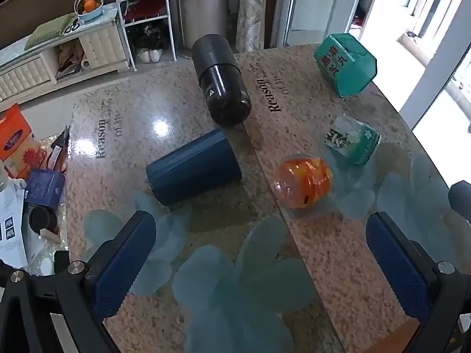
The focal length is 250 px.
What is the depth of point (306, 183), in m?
0.300
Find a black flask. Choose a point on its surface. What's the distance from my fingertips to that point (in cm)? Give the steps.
Where the fingertips would meet: pixel (264, 207), depth ≈ 13.1 cm
Black flask: pixel (221, 80), depth ≈ 38.1 cm
Forward = object depth − fingertip depth = 38.1 − 13.1 = 25.0 cm
Right of the fingertips ≈ -6.7 cm
Down from the fingertips ≈ -13.0 cm
Distance = √(forward² + right² + down²) = √(25.0² + (-6.7)² + (-13.0)²) = 29.0 cm
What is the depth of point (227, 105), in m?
0.366
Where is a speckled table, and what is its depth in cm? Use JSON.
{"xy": [229, 341], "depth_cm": 23.1}
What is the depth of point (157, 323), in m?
0.231
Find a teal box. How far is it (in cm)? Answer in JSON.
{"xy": [346, 70], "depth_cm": 42.2}
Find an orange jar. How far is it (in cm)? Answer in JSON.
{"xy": [303, 181], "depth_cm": 29.9}
